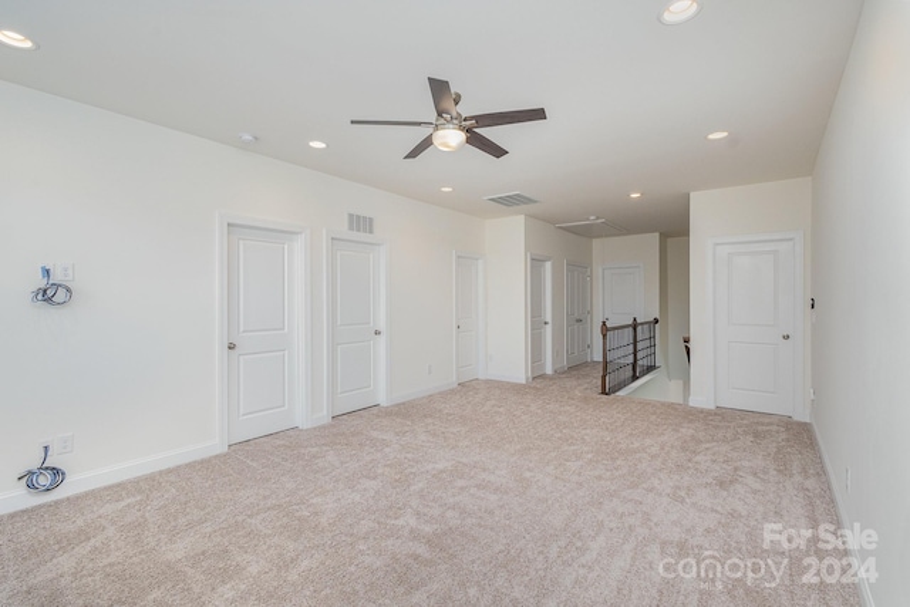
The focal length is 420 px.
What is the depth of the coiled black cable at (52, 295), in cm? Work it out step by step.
Endpoints: (31, 294), (73, 294)
True size ≈ 27.6 cm
Size in the image = 73 - 31 = 42 px
Depth = focal length · true size / size in the image = 420 · 27.6 / 42 = 276.0 cm
